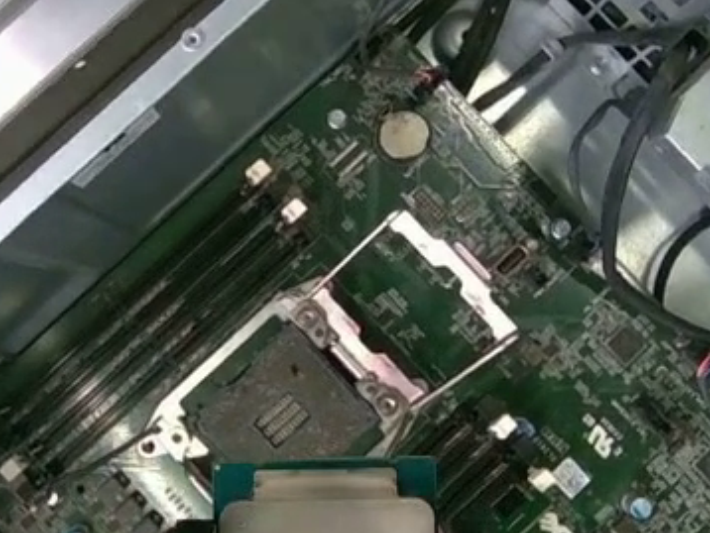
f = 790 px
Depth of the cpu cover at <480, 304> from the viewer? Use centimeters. 28 cm.
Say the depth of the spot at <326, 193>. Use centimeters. 32 cm.
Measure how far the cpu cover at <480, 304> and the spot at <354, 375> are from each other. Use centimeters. 6 cm.
